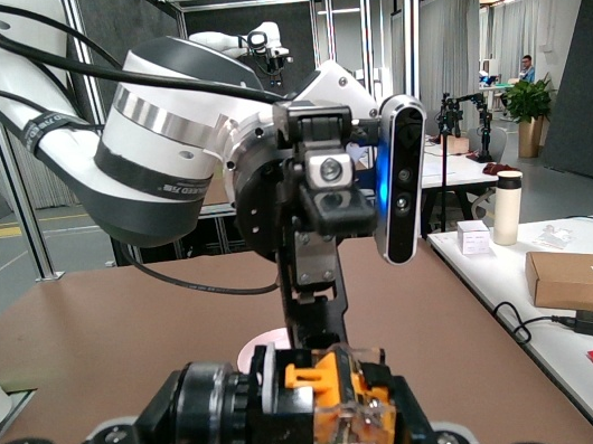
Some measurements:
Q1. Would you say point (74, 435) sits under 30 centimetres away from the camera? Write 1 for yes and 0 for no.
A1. 0

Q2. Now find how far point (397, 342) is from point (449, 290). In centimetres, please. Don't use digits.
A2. twenty-six centimetres

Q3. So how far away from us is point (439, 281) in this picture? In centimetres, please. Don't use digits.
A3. one hundred seven centimetres

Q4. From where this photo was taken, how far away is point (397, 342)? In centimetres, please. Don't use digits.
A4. eighty-five centimetres

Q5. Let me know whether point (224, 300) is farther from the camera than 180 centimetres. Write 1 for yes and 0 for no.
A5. 0

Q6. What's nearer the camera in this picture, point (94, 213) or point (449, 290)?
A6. point (94, 213)

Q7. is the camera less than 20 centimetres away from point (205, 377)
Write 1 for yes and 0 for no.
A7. 1

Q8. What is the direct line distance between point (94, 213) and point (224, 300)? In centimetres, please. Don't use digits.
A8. seventy-eight centimetres

